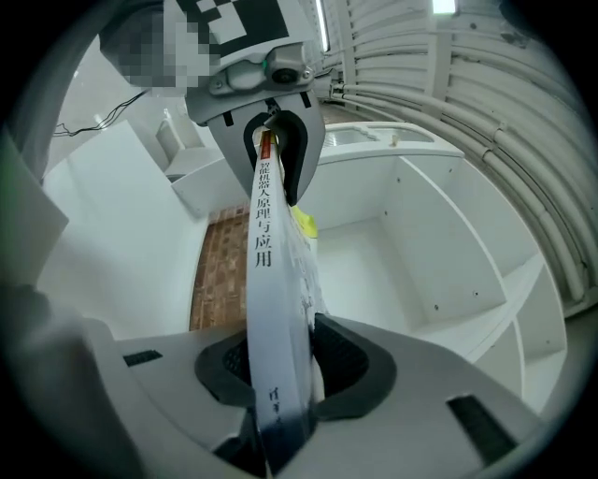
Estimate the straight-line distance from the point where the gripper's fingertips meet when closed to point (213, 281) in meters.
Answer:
0.613

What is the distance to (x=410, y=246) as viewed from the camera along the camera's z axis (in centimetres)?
33.6

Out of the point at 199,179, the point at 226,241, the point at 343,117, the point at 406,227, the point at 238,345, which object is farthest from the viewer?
the point at 343,117

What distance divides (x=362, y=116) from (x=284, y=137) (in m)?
2.023

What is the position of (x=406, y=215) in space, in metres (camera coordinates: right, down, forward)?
(0.291, -0.071, 0.324)

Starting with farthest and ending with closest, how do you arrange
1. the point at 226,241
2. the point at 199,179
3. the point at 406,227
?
the point at 226,241, the point at 199,179, the point at 406,227

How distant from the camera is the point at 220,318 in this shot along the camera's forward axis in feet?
1.589

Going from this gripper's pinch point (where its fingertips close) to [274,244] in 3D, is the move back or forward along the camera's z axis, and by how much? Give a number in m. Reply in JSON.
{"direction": "back", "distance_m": 0.029}

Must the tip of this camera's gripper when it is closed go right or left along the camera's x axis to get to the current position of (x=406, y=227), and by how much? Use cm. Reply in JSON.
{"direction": "right", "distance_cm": 30.7}

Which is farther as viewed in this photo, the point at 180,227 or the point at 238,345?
the point at 180,227

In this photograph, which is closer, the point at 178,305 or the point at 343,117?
the point at 178,305

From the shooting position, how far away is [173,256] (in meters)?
0.443

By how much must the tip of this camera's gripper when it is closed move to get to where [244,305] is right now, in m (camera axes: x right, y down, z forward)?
(-0.213, 0.199, 0.400)

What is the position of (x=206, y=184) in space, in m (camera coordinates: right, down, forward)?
(-0.406, -0.249, 0.521)

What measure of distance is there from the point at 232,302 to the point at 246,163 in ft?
1.853

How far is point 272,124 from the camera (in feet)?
0.389

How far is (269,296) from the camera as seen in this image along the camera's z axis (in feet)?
0.219

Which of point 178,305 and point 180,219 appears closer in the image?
point 178,305

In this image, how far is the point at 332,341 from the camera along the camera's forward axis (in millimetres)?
78

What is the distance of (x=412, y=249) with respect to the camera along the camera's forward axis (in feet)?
1.077

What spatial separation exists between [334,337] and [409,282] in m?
0.438

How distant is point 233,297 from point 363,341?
585mm

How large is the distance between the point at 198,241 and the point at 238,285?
11.23 inches

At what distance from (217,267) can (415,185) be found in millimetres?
786

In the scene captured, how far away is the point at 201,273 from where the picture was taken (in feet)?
1.928

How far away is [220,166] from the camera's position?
1.536 ft

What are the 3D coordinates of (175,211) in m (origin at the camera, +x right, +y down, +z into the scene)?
(-0.555, -0.133, 0.495)
